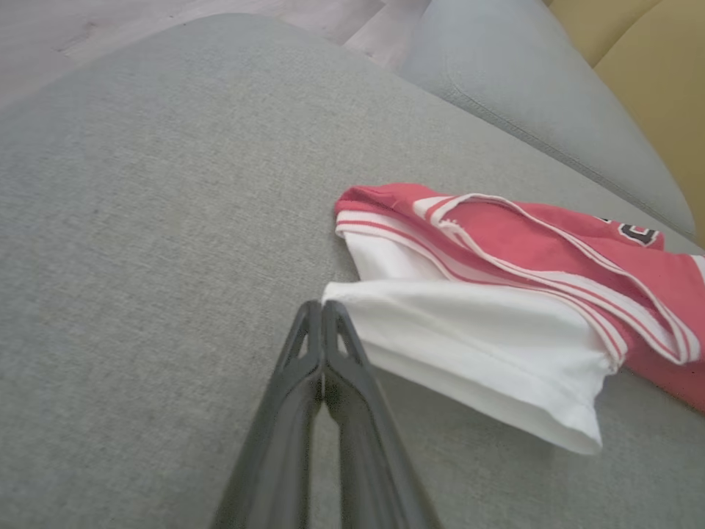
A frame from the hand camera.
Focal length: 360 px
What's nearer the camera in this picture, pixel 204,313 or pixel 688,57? pixel 204,313
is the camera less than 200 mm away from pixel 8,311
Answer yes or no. yes
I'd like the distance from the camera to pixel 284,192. 191 mm
